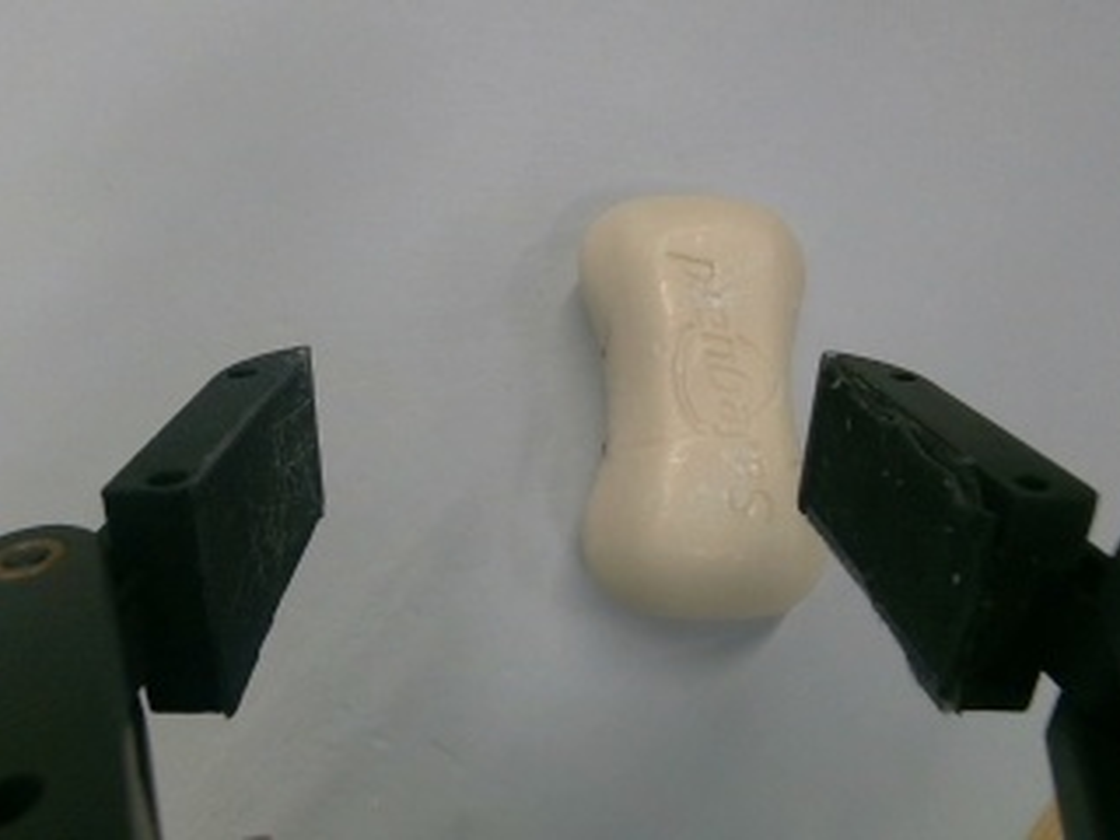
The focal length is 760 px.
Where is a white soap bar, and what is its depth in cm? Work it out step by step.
Location: (691, 411)
Edge pixels: (698, 197), (704, 616)
Apparent span = sqrt((704 - 698)**2 + (616 - 197)**2) = 419 px
Real span ~ 9.0 cm
Depth = focal length * real span / apparent span = 760 * 9.0 / 419 = 16.3 cm
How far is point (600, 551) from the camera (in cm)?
15.8
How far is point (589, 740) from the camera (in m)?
0.168
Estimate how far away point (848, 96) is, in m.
0.207
